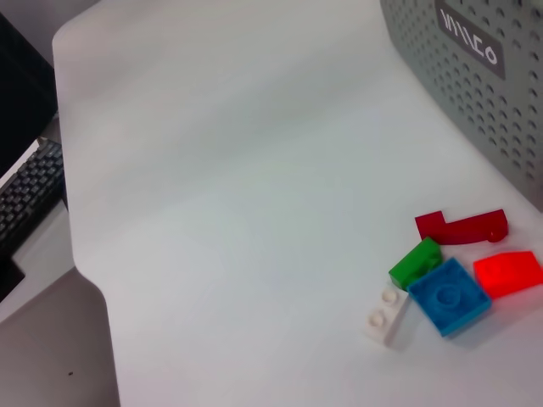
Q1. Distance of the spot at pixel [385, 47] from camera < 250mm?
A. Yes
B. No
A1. B

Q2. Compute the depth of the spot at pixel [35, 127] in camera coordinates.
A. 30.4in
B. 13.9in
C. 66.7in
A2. A

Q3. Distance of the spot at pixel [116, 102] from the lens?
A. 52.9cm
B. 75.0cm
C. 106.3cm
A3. A

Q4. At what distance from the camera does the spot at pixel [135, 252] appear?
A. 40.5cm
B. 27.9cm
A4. A

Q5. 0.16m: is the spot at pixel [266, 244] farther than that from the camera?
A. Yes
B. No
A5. A

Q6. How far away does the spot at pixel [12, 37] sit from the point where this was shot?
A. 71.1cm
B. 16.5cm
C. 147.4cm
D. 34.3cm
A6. A

